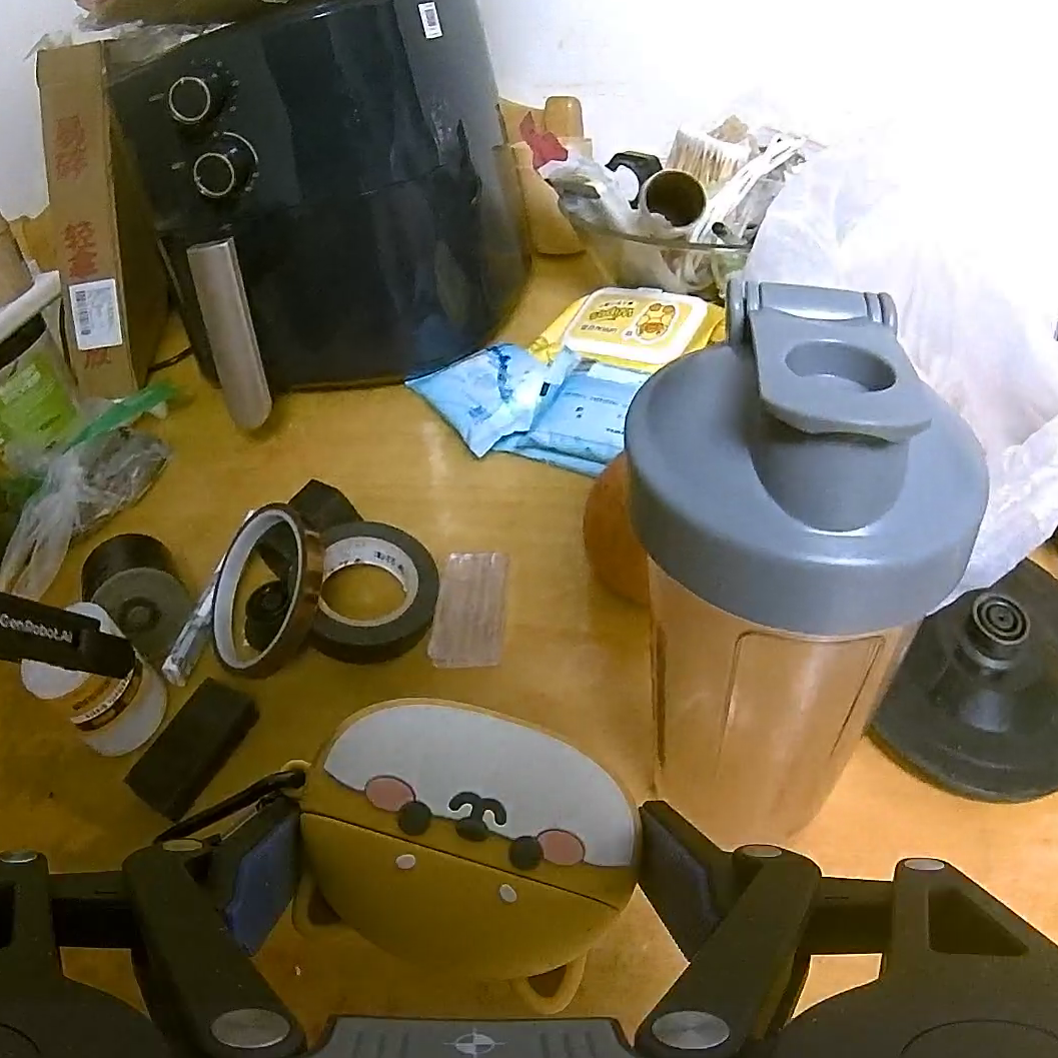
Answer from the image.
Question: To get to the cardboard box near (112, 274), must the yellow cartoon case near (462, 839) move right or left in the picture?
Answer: left

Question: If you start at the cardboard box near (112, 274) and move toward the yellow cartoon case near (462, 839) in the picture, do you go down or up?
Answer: down

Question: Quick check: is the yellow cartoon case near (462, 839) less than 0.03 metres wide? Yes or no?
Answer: No.

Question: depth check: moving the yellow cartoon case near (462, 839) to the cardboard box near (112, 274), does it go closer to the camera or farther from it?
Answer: farther

